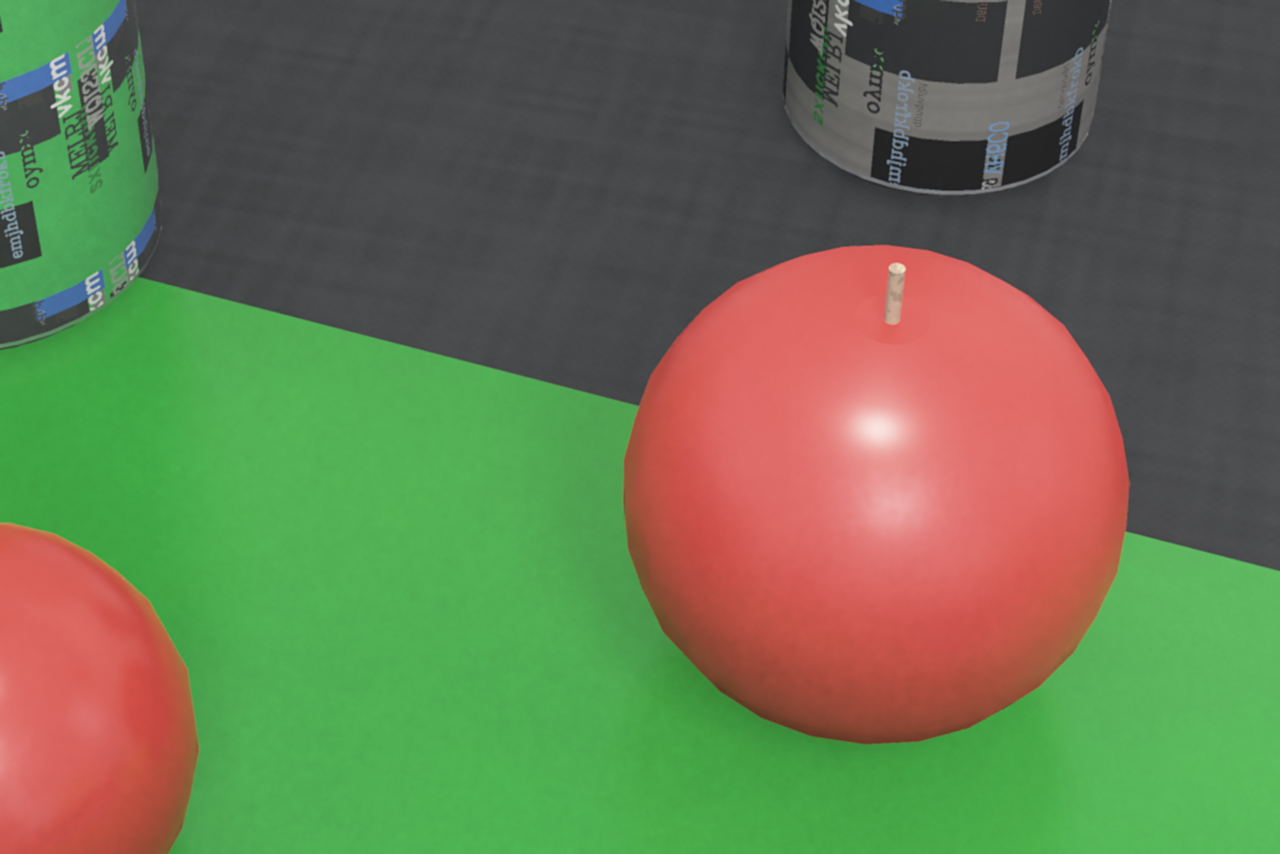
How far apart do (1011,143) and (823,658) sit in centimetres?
17.2

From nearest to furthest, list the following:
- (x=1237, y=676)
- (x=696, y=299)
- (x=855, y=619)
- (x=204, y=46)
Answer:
(x=855, y=619), (x=1237, y=676), (x=696, y=299), (x=204, y=46)

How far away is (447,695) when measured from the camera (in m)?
0.467

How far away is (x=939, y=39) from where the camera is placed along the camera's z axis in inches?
21.11

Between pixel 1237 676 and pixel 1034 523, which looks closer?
pixel 1034 523

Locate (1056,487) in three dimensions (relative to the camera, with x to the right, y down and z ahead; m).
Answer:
(0.063, 0.009, 0.418)

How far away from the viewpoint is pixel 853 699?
42.4 centimetres

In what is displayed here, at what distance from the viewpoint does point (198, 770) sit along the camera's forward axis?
1.490 feet

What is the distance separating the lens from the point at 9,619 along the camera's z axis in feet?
1.292

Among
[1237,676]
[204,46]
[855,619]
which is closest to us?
[855,619]

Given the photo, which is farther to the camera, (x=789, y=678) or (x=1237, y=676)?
(x=1237, y=676)

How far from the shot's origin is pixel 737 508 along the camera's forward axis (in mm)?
417

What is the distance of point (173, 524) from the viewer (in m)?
0.495

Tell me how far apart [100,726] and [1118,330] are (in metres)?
0.233

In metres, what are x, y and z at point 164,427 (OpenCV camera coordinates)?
(-0.089, 0.000, 0.513)

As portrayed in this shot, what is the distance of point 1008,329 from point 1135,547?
8.3 cm

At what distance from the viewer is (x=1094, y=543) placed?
0.426m

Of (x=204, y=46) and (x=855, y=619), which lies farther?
(x=204, y=46)

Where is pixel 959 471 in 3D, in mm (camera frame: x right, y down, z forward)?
(48, 7, 411)

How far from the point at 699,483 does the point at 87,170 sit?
15.3 cm

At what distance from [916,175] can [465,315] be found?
0.097m

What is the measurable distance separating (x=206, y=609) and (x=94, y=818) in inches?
3.58

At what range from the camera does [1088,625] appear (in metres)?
0.437
